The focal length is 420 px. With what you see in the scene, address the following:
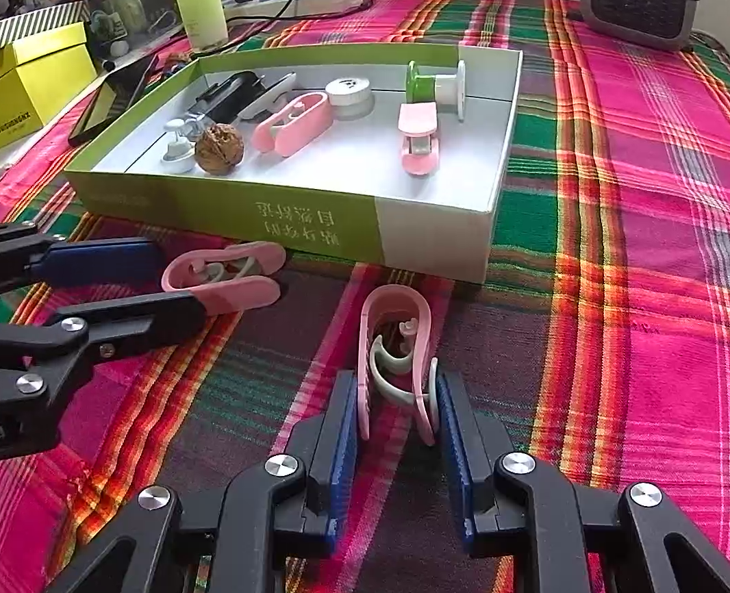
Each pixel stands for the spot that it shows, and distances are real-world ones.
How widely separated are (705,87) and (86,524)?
47.3 centimetres

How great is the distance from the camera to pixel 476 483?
0.073 meters

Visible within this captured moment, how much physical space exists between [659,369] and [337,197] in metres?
0.125

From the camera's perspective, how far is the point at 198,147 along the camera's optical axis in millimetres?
206

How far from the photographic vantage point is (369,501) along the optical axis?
11.1 centimetres

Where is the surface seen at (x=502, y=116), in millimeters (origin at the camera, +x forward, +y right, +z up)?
(213, 77, 101)

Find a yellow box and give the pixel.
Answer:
[16, 92]

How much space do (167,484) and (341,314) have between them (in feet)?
0.287

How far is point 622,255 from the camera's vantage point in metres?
0.146

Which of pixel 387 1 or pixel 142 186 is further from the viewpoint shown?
pixel 387 1

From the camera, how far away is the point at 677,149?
18.3 centimetres

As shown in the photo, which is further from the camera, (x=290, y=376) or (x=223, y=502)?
(x=290, y=376)

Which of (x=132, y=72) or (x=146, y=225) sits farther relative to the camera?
(x=132, y=72)

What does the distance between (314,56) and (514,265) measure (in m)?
0.195

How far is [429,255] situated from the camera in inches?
5.70

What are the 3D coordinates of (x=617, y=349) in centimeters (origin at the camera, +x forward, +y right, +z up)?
(12.4, 8.5, -1.9)

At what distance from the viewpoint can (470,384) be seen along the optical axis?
0.421ft

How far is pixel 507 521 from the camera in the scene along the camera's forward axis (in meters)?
0.067
